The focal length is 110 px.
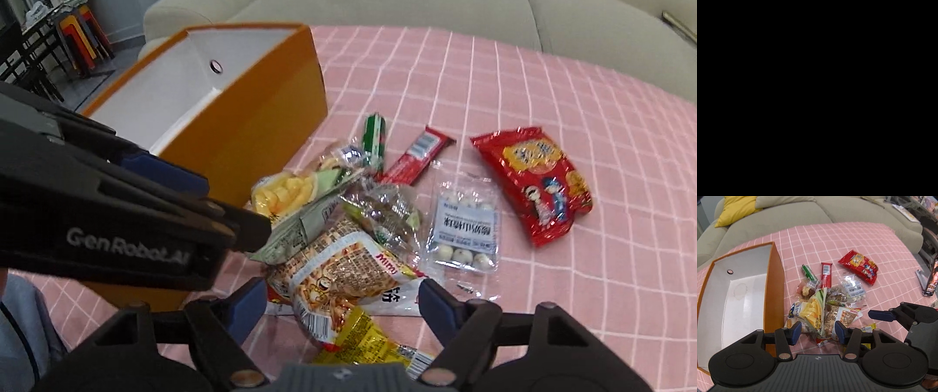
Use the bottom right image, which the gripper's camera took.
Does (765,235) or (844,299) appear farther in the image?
(765,235)

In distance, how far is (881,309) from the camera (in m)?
0.281

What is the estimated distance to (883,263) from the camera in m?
0.354

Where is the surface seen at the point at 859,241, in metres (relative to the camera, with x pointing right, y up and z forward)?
(0.174, 0.231, 0.403)

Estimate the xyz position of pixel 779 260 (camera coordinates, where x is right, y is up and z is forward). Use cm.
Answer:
(-9.9, 9.4, 26.9)

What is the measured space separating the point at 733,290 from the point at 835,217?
61.0cm

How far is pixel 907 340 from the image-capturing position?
0.299ft

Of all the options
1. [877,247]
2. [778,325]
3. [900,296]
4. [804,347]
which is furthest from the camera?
[877,247]

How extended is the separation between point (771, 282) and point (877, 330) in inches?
7.29

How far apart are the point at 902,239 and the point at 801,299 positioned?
2.949 feet

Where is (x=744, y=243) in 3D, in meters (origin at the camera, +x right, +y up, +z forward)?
(-0.348, 0.255, 0.407)

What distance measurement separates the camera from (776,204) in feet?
1.804

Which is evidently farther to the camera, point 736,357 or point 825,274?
point 825,274

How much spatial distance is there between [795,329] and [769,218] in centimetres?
65.9

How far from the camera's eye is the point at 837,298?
0.778ft

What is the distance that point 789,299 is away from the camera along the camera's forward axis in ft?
0.937

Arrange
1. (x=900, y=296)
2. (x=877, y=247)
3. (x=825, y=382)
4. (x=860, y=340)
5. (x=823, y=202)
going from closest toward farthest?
(x=825, y=382) < (x=860, y=340) < (x=900, y=296) < (x=877, y=247) < (x=823, y=202)

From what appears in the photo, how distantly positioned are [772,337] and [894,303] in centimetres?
33.6

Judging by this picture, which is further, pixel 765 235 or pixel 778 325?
pixel 765 235

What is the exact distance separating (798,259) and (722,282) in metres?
0.268

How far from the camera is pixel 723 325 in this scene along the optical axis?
0.789 ft

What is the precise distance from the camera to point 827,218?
514mm

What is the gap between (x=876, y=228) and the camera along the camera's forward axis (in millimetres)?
480
